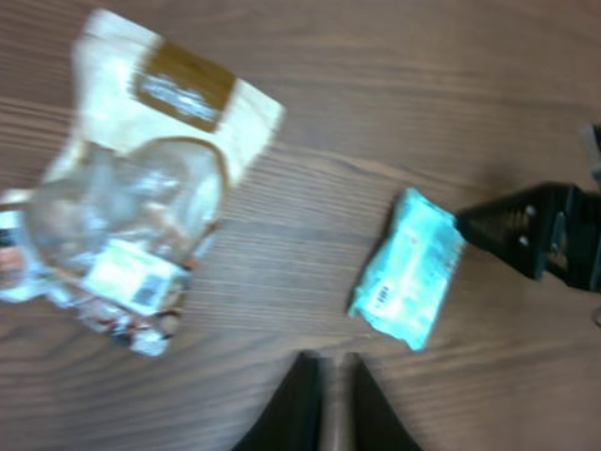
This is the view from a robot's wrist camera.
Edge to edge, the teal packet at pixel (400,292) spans 0.071 m.
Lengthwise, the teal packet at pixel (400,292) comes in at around 0.123 m.
